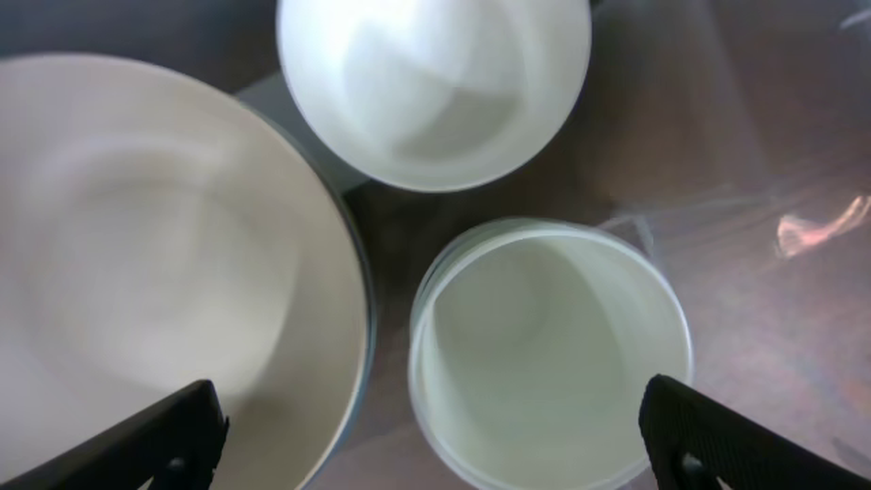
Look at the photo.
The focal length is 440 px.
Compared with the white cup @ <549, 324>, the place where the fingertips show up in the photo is lower.
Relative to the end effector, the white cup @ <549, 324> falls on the right.
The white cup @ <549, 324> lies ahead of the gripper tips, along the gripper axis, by 119 mm.
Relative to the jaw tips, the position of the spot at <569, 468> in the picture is lower.
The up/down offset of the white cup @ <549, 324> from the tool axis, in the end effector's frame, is 67 mm down.
